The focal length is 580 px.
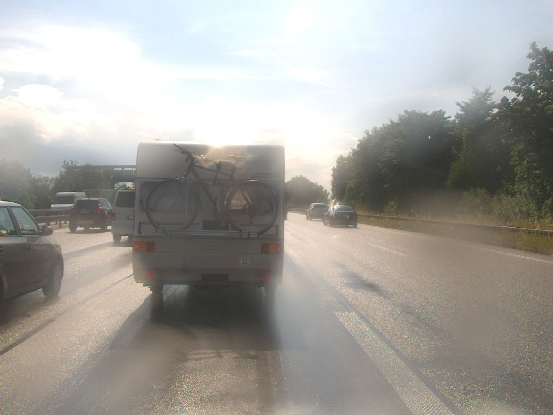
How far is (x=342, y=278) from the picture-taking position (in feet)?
39.8

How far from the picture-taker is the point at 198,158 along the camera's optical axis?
778 centimetres

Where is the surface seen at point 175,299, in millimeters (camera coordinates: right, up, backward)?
(-1404, -1215, -8121)

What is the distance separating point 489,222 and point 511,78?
6.73 m

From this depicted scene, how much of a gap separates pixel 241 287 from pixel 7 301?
10.2ft

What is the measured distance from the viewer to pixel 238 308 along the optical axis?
8.13 metres

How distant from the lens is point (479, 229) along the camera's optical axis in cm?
2659

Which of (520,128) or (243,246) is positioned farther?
(520,128)

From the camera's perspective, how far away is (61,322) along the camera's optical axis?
739 centimetres

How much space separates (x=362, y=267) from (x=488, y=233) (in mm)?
13061

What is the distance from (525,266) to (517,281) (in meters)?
3.55

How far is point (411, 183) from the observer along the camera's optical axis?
164 ft

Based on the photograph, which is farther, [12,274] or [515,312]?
[515,312]

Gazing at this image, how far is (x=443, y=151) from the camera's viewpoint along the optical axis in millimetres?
45134

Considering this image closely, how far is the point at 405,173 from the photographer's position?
170ft

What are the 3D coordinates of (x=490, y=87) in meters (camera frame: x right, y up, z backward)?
(16.19, 8.69, -44.44)

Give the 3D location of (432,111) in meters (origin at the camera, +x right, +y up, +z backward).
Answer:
(12.55, 7.35, -47.37)

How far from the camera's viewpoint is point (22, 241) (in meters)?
7.97

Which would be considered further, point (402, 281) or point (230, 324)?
point (402, 281)

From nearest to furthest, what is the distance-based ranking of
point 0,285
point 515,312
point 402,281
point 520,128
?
point 0,285
point 515,312
point 402,281
point 520,128

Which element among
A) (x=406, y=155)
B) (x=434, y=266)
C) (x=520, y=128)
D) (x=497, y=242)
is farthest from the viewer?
(x=406, y=155)

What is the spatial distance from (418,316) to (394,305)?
0.85 meters

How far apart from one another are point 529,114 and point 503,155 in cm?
1665
